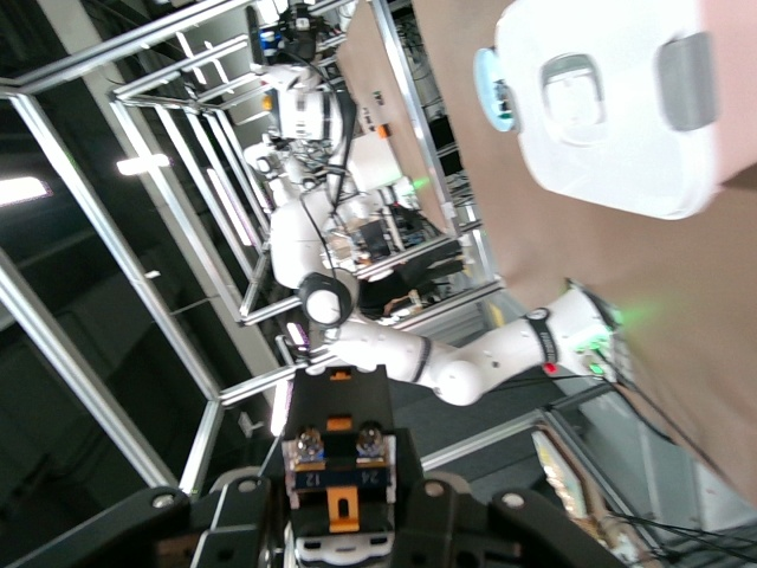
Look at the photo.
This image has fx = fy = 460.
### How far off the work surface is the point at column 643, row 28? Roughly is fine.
approx. 15 cm

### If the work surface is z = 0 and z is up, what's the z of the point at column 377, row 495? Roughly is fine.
approx. 44 cm

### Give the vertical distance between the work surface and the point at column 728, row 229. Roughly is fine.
approx. 0 cm

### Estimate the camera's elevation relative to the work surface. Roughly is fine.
approx. 41 cm

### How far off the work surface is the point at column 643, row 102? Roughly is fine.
approx. 15 cm

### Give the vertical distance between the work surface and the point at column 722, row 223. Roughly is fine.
approx. 0 cm

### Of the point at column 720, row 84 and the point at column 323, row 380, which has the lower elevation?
the point at column 720, row 84

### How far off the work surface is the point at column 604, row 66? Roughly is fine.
approx. 15 cm

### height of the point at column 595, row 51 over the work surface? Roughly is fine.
approx. 15 cm

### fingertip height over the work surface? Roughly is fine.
approx. 45 cm

